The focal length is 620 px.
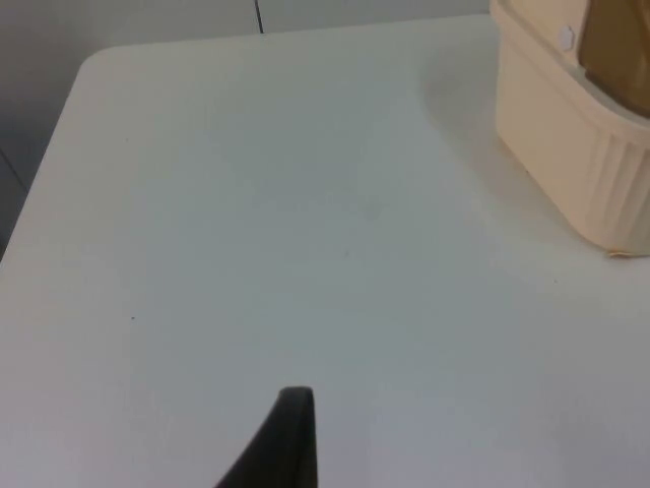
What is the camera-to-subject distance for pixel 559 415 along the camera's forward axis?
407mm

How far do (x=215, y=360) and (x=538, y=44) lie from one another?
32.7 cm

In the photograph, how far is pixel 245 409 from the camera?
0.425 metres

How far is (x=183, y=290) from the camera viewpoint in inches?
19.65

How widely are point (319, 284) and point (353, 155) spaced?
0.159m

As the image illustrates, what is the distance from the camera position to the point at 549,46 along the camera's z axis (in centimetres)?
45.2

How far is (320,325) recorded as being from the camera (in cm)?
46.6

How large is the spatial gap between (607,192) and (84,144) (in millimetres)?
489

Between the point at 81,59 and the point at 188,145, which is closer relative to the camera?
the point at 188,145

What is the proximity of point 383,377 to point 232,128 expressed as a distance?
324 mm

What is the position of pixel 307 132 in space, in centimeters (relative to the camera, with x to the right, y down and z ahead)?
(-2.2, -12.2, 62.2)

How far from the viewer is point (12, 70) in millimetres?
785

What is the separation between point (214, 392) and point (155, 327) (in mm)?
78

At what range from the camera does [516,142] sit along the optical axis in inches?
21.92

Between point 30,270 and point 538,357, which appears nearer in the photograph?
point 538,357

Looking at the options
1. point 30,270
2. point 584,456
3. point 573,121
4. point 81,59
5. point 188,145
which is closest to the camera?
point 584,456

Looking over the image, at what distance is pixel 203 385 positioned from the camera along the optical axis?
44.0 centimetres

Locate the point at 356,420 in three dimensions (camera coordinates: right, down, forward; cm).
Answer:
(1.9, 11.0, 41.4)

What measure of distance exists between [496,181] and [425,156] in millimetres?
71

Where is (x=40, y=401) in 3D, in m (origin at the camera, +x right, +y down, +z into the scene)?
(-0.203, 0.103, 0.443)

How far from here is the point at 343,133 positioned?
616mm

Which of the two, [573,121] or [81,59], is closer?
[573,121]

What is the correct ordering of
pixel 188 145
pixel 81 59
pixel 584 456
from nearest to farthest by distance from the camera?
pixel 584 456
pixel 188 145
pixel 81 59
